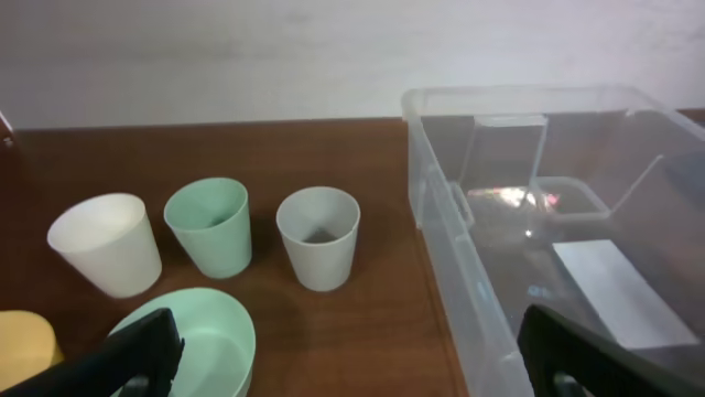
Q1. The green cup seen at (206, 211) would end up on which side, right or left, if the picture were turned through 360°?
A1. left

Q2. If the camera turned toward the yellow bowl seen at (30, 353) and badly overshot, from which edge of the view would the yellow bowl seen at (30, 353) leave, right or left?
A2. right

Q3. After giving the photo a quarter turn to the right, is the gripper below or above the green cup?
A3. below

